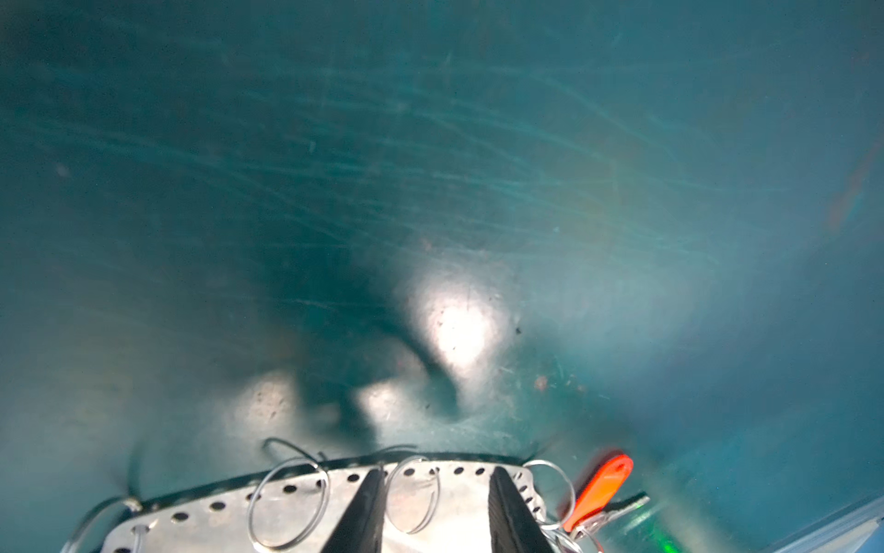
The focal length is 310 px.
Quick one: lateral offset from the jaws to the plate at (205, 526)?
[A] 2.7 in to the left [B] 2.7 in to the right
[A] 2.7 in to the left
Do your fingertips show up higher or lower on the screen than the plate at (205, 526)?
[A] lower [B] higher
[B] higher
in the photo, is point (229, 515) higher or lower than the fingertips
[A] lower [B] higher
[A] lower
